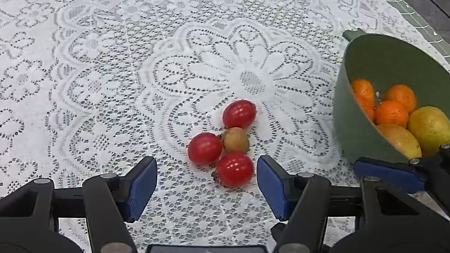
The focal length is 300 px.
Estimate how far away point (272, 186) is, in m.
0.115
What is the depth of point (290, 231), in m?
0.069
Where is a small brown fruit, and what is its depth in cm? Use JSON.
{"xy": [236, 140], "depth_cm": 26.7}
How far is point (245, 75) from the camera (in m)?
0.354
